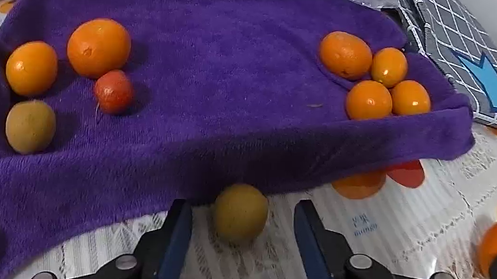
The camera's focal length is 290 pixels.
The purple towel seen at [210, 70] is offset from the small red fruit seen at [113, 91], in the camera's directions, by 4.4 centimetres to the right, 2.1 centimetres up and 5.3 centimetres forward.
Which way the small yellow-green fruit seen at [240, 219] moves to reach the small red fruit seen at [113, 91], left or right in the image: left.
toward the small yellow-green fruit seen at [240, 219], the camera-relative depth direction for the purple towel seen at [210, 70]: closer
